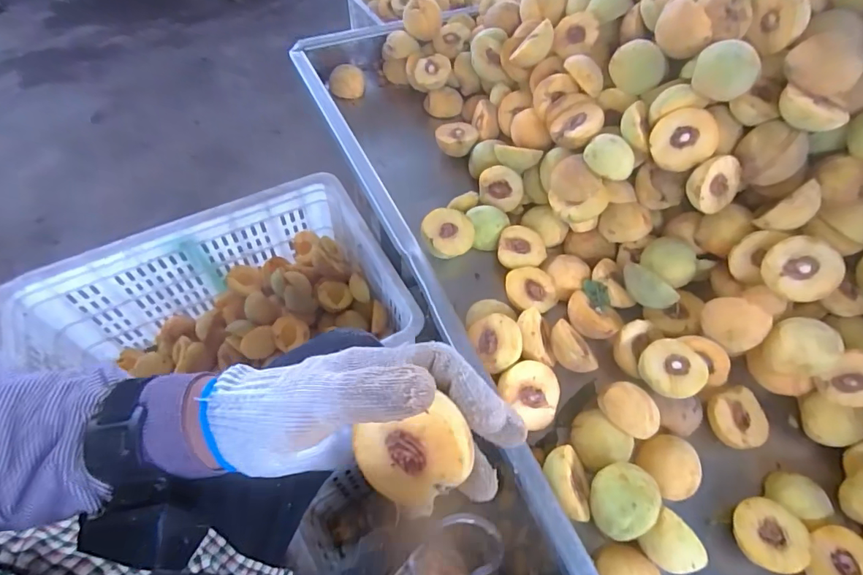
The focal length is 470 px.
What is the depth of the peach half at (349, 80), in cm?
70.3
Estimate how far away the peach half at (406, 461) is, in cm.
23.7
